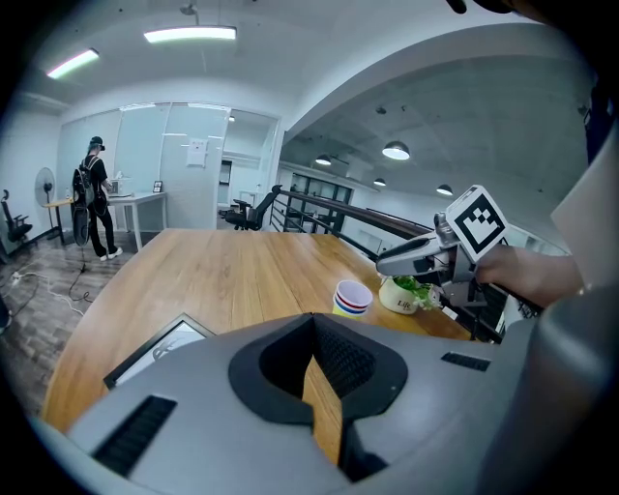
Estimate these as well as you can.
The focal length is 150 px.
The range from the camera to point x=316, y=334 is 9.7 cm.
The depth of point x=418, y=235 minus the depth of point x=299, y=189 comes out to -546.1 cm.
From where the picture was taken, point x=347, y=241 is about 106.0 cm away.
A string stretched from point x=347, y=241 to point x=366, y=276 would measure 52.2 cm.
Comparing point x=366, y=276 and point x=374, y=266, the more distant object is point x=374, y=266.
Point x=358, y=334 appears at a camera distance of 7.5 cm.
